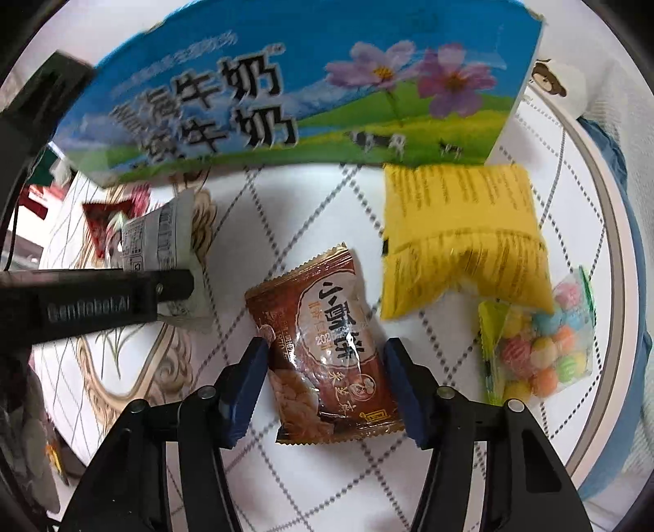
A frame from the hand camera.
Input: distance camera pixel (284, 65)
(Unit: centimeters)
Output: approximately 8 centimeters
Input: I want to know how far pixel (240, 75) is from the camera. (Unit: centimeters)
Output: approximately 9 centimeters
Input: I'm checking: pixel (454, 201) further than 20 centimeters from the camera? Write 1 for yes and 0 for no.
Output: 0
